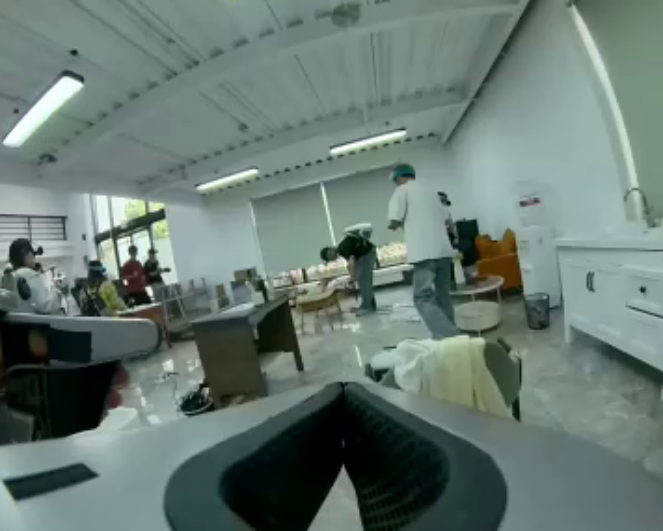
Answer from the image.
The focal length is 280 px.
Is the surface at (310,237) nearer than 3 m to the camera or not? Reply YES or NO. NO.
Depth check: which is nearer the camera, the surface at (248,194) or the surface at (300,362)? The surface at (300,362).
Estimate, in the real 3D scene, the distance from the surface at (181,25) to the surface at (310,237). 3.90 m.
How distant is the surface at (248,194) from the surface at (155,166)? 1.75 m.
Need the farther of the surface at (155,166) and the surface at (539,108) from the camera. The surface at (155,166).
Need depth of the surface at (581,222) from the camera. 1.86 m.
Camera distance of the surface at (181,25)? 1.54 m.
